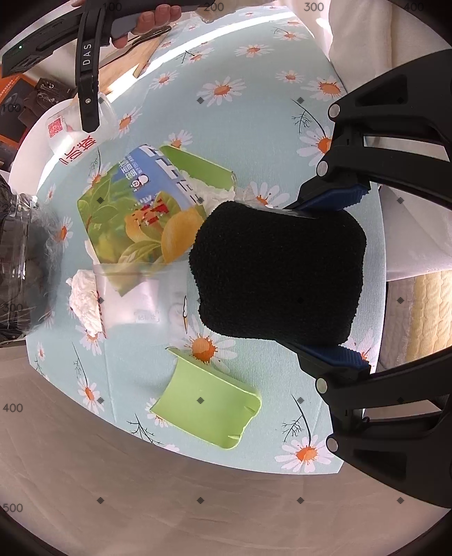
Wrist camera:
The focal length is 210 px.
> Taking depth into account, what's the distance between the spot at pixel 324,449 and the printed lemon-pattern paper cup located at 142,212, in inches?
10.6 inches
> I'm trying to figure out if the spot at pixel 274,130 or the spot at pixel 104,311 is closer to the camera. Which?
The spot at pixel 104,311
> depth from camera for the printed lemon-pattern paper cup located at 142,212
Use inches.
5.4 inches
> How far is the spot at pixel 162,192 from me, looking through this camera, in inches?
5.7 inches
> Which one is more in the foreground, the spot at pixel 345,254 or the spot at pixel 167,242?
The spot at pixel 345,254
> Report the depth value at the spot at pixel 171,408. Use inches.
6.5 inches
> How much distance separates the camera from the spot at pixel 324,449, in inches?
5.8 inches
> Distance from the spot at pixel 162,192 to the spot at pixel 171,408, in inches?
7.2 inches
